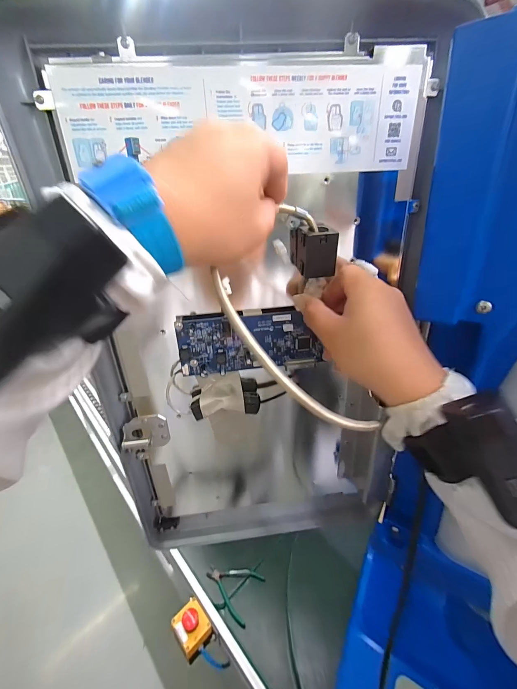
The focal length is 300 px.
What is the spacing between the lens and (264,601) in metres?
0.798

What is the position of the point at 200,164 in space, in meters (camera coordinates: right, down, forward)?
(-0.031, -0.096, 0.146)

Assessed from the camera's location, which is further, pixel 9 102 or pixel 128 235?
pixel 9 102

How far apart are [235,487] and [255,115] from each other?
74.2 cm

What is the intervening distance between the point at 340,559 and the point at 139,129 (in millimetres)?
1017

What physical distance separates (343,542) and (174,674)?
792mm

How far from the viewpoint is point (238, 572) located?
845mm

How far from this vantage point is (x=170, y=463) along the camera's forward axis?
2.376 ft

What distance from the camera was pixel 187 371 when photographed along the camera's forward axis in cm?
32.9

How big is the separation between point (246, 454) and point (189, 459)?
0.135 meters

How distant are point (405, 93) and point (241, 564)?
1022mm

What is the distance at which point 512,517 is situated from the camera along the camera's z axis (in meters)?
0.178

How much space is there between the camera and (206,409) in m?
0.342

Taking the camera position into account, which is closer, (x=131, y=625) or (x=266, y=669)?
(x=266, y=669)

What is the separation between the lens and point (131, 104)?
0.699ft

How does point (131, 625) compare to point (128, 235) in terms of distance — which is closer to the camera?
point (128, 235)

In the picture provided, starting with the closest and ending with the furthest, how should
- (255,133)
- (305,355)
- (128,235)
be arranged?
(128,235)
(255,133)
(305,355)

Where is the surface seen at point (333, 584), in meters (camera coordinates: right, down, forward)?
(0.183, 0.587, 0.810)

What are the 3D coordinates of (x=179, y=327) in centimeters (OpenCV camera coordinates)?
(-8.3, -2.0, 30.4)

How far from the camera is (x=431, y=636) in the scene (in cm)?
59.3

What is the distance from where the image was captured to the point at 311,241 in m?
0.254

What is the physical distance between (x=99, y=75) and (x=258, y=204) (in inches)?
6.85

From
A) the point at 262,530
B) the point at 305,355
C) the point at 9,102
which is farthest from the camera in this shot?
the point at 262,530
